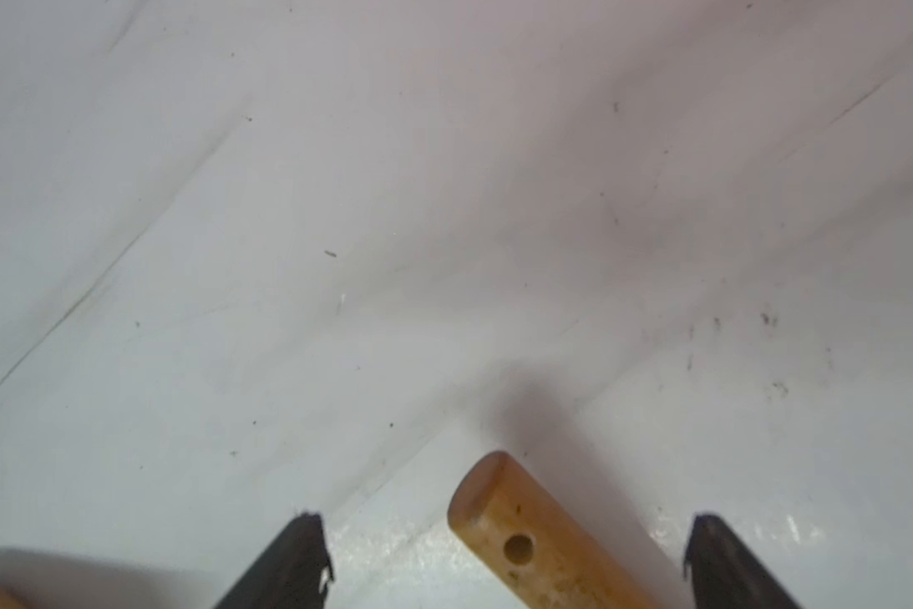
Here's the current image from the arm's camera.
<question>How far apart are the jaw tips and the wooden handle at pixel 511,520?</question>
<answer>1.6 inches</answer>
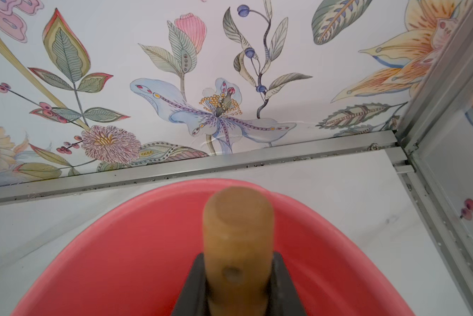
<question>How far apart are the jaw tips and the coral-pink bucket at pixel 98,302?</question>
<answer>4.6 inches</answer>
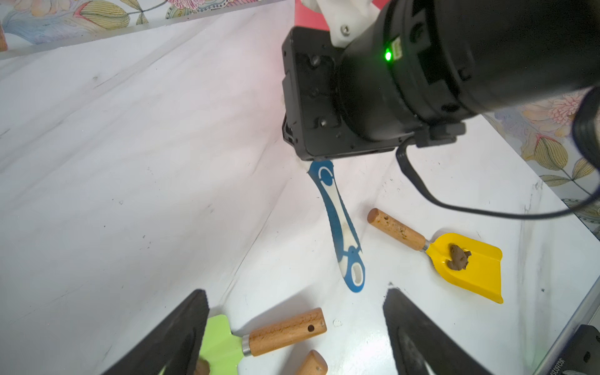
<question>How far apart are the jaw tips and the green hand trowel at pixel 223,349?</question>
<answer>7.2 inches</answer>
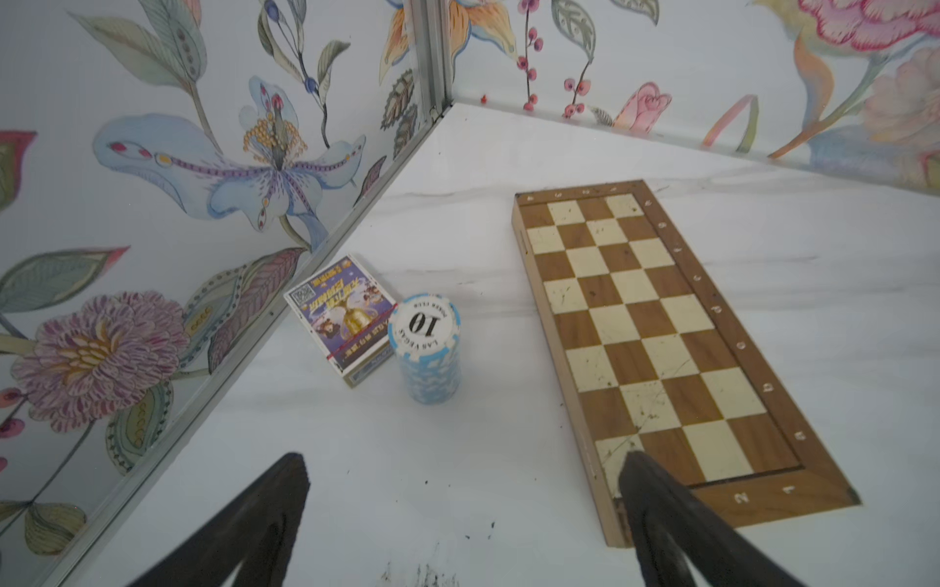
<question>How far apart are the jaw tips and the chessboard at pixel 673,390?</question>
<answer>6.1 inches</answer>
